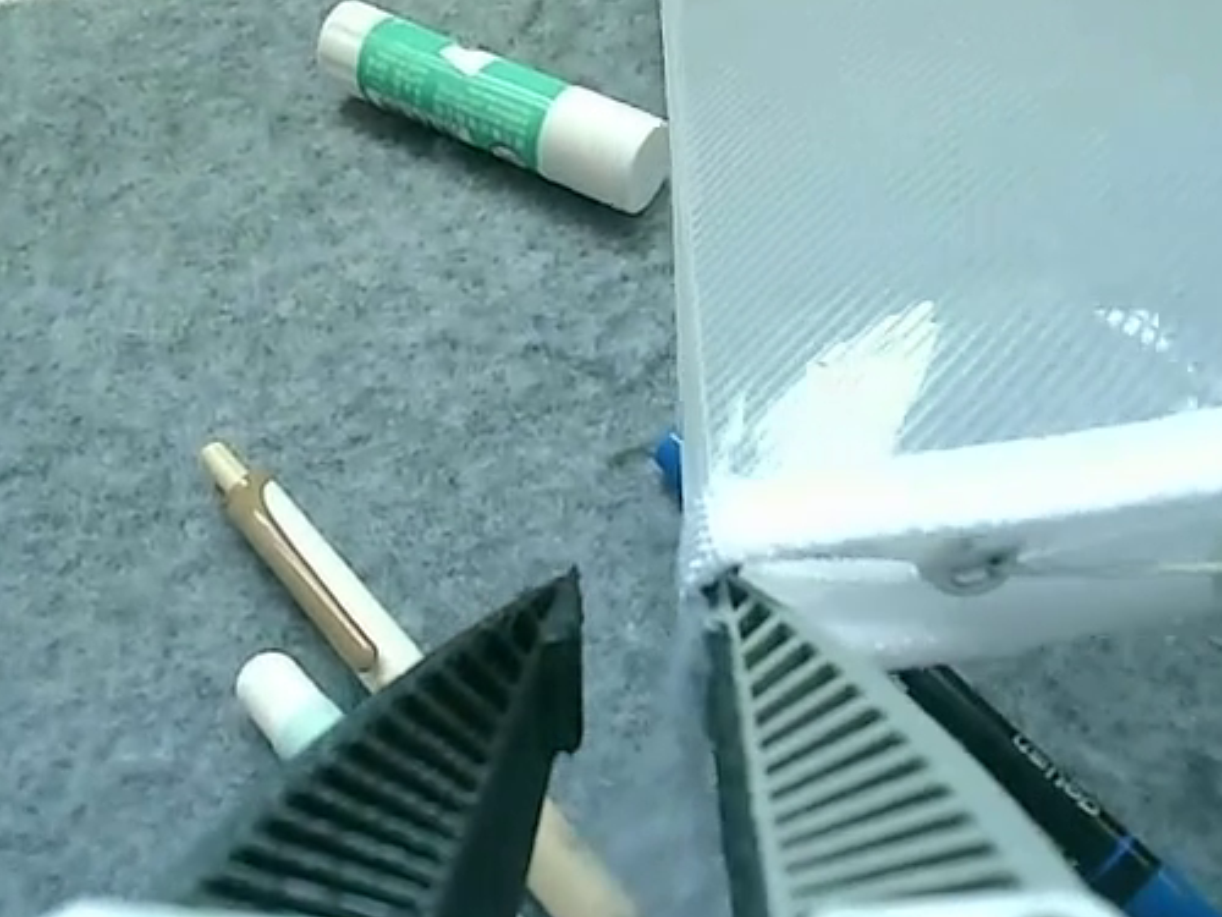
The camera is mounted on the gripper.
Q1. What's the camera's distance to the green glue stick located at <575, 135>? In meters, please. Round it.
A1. 0.22 m, roughly.

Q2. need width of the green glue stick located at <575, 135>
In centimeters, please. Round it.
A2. 2 cm wide.

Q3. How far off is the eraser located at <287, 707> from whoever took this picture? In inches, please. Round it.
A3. I'd estimate 7 in.

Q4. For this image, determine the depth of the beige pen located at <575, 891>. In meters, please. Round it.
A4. Depth: 0.17 m.

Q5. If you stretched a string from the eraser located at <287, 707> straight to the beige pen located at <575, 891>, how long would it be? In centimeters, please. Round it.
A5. Just about 6 cm.

